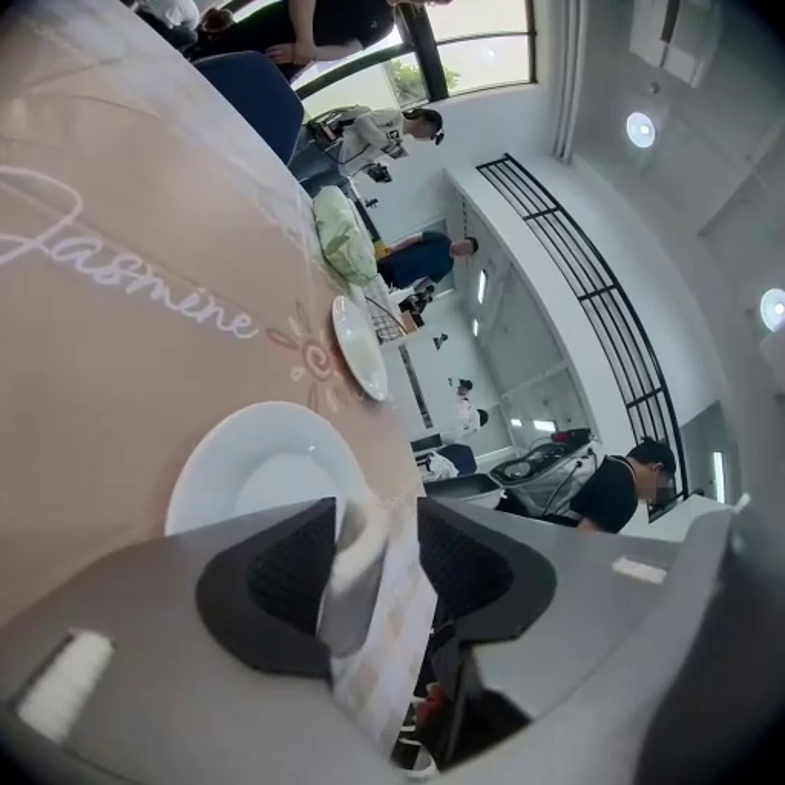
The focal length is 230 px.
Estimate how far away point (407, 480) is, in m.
0.31
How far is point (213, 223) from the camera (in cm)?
11.8
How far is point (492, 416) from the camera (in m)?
4.31
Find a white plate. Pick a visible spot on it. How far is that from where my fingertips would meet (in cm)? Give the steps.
Where the fingertips would meet: pixel (398, 494), depth ~ 11.0 cm
White plate: pixel (353, 328), depth ~ 29.9 cm
Ahead = object depth - fingertip depth = 29.9 - 11.0 = 18.9 cm
Right of the fingertips ~ -4.7 cm
Down from the fingertips ~ -13.1 cm
Total distance = sqrt(ahead**2 + right**2 + down**2) = sqrt(18.9**2 + (-4.7)**2 + (-13.1)**2) = 23.5 cm
